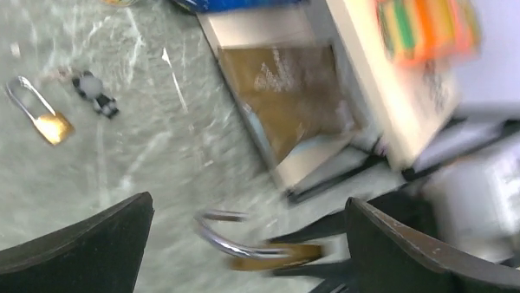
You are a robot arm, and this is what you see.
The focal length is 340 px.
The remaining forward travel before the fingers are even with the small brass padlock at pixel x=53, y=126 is seventeen centimetres.
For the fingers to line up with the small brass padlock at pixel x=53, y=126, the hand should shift twenty-two centimetres to the left.
